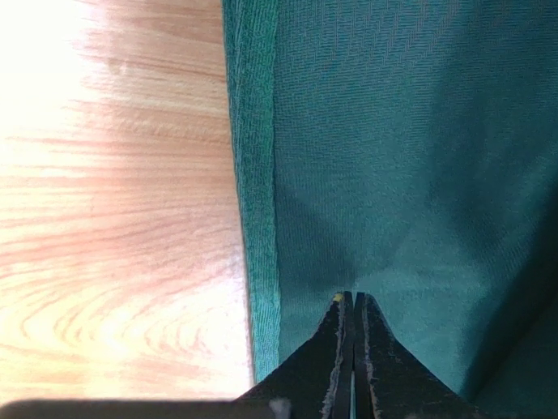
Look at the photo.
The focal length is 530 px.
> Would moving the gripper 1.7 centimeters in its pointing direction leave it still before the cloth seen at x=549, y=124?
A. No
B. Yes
B
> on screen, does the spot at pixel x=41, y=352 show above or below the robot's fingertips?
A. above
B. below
B
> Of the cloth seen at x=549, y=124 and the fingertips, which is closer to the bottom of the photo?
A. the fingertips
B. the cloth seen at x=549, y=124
A
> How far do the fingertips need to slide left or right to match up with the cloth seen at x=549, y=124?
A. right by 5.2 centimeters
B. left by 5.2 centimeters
A
